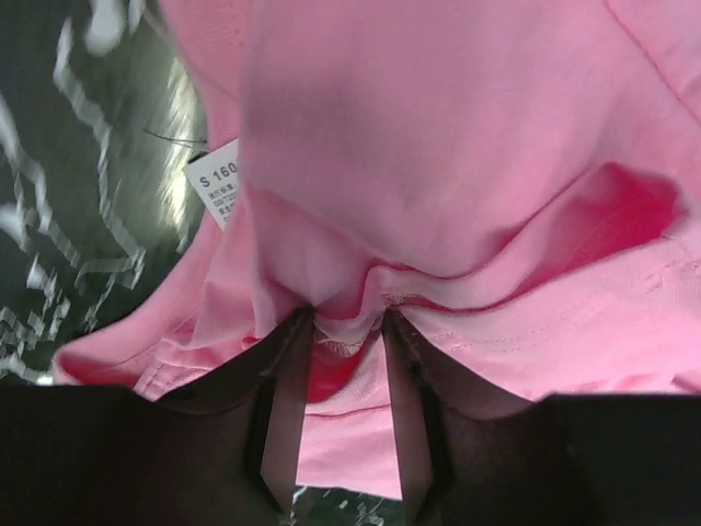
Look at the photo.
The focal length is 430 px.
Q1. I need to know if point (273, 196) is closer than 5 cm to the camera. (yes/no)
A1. no

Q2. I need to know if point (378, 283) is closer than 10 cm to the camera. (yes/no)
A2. no

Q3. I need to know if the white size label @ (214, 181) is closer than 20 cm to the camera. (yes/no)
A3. yes

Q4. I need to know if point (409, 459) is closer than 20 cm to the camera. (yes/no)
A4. yes

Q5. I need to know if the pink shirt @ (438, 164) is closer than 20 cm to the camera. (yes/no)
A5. yes

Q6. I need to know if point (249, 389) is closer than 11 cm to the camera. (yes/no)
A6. yes

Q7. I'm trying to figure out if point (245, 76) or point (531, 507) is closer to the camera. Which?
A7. point (531, 507)

